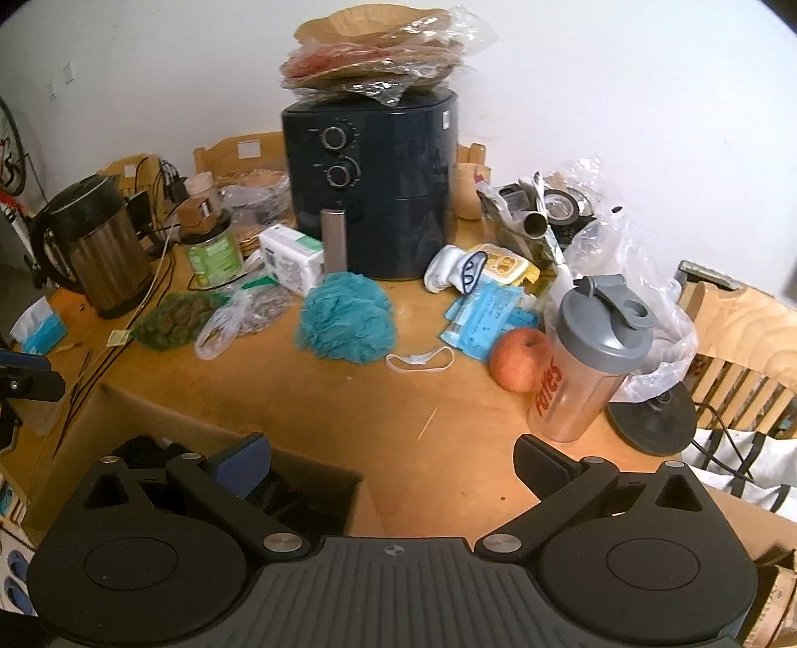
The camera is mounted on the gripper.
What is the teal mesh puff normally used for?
Scrubbing the body while washing
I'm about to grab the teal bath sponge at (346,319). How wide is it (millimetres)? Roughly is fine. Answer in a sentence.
The width across the teal bath sponge at (346,319) works out to 118 millimetres.
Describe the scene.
A cluttered wooden table stands near a white wall, with a dark air fryer at the back and a jug, plastic bags, a teal mesh puff, a round reddish fruit and a shaker bottle around it. Wooden chairs are visible behind and beside the table. Cardboard boxes and a black gripper are in the foreground.
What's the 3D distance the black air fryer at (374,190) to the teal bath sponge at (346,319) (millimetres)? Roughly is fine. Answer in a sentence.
The direct distance between the black air fryer at (374,190) and the teal bath sponge at (346,319) works out to 187 millimetres.
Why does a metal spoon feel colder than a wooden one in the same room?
Metal conducts heat away from your hand faster than wood does.
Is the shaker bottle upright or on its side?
The shaker bottle is standing upright.
